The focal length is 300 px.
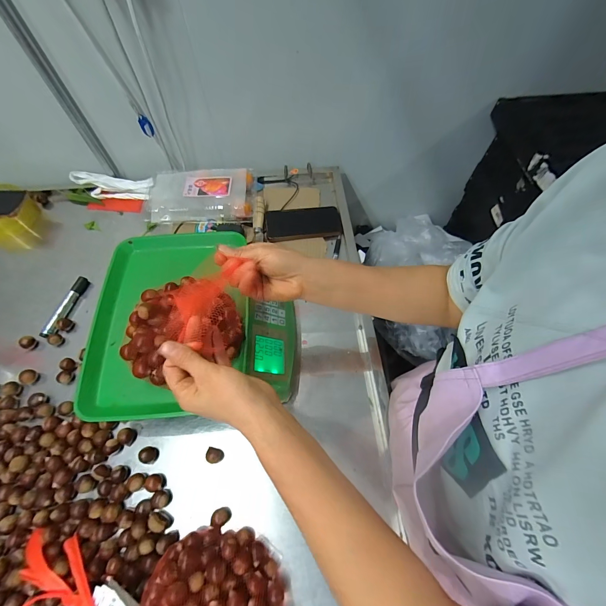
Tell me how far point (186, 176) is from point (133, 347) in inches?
17.11

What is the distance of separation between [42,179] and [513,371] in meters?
0.957

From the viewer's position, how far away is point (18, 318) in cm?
54.2

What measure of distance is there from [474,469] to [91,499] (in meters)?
0.514

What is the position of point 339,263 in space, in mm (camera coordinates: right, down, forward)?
(45, -49, 368)

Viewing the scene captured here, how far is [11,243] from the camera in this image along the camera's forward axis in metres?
0.668

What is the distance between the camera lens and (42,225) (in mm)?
714

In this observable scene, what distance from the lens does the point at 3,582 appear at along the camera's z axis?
0.379 metres

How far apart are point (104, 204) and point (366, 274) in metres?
0.645

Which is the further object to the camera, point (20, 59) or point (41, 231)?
point (41, 231)

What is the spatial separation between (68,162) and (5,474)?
615 mm

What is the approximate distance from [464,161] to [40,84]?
3.199 ft

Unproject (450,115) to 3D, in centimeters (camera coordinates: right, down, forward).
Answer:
(35.9, -45.7, 72.7)

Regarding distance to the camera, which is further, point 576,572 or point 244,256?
point 244,256

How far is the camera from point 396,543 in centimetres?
24.3

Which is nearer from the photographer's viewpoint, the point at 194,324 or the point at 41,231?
the point at 194,324

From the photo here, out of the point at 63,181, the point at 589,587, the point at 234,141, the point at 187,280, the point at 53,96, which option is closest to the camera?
the point at 589,587

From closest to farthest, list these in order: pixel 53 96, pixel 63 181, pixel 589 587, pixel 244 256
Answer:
pixel 589 587
pixel 244 256
pixel 53 96
pixel 63 181

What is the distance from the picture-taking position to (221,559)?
37.2 centimetres

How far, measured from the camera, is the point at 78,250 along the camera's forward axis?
62.5cm

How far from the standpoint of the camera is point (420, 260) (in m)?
0.846

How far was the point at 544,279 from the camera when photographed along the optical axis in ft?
0.752

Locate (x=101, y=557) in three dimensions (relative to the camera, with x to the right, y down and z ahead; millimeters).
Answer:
(-264, 334, 391)
